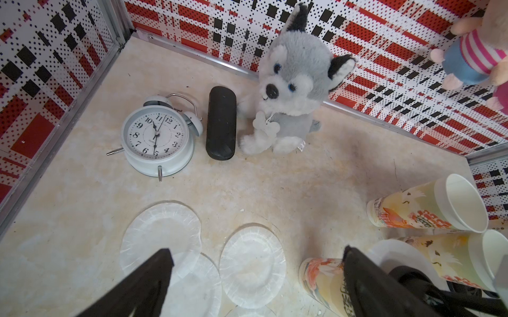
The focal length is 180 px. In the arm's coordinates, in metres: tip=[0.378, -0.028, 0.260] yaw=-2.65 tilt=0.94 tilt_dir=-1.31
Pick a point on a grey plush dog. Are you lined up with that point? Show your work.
Grey plush dog: pixel (300, 70)
Going straight down, the gripper lands at: (214, 249)
Offset right in the picture: about 0.076 m
Offset up in the picture: about 0.204 m
Picture right, in the arm's axes = (cos(yaw), sin(yaw)) = (cos(-2.65), sin(-2.65)) = (-0.882, -0.472)
Picture up, in the arm's axes = (-sin(yaw), cos(yaw)) = (0.472, -0.882)
Move = offset right * picture right + offset up * picture up = 0.076 * (-0.882, -0.472) + 0.204 * (0.472, -0.882) = (0.029, -0.216) m
Goal = tip + move = (0.378, -0.028) + (0.029, -0.216) = (0.407, -0.244) m
Length of the move = sqrt(0.029^2 + (-0.216)^2) = 0.218 m
Lined up (within 0.02 m)? 0.218 >= 0.02, so no
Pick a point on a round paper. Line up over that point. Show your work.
Round paper: pixel (253, 260)
Going straight down, the gripper lands at: (214, 249)
Offset right in the picture: about 0.071 m
Offset up in the picture: about -0.018 m
Picture right, in the arm's axes = (cos(yaw), sin(yaw)) = (cos(-2.65), sin(-2.65)) = (-0.882, -0.472)
Picture up, in the arm's axes = (-sin(yaw), cos(yaw)) = (0.472, -0.882)
Move = offset right * picture right + offset up * picture up = 0.071 * (-0.882, -0.472) + (-0.018) * (0.472, -0.882) = (-0.071, -0.018) m
Goal = tip + move = (0.378, -0.028) + (-0.071, -0.018) = (0.307, -0.046) m
Length of the move = sqrt((-0.071)^2 + (-0.018)^2) = 0.073 m
Already lined up (within 0.02 m)? 0.073 >= 0.02, so no
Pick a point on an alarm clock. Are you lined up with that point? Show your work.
Alarm clock: pixel (156, 136)
Going straight down, the gripper lands at: (214, 249)
Offset right in the picture: about -0.116 m
Offset up in the picture: about 0.162 m
Picture right, in the arm's axes = (cos(yaw), sin(yaw)) = (cos(-2.65), sin(-2.65)) = (-0.882, -0.472)
Picture up, in the arm's axes = (-sin(yaw), cos(yaw)) = (0.472, -0.882)
Move = offset right * picture right + offset up * picture up = -0.116 * (-0.882, -0.472) + 0.162 * (0.472, -0.882) = (0.179, -0.088) m
Goal = tip + move = (0.378, -0.028) + (0.179, -0.088) = (0.557, -0.116) m
Length of the move = sqrt(0.179^2 + (-0.088)^2) = 0.199 m
Lined up (within 0.02 m)? 0.199 >= 0.02, so no
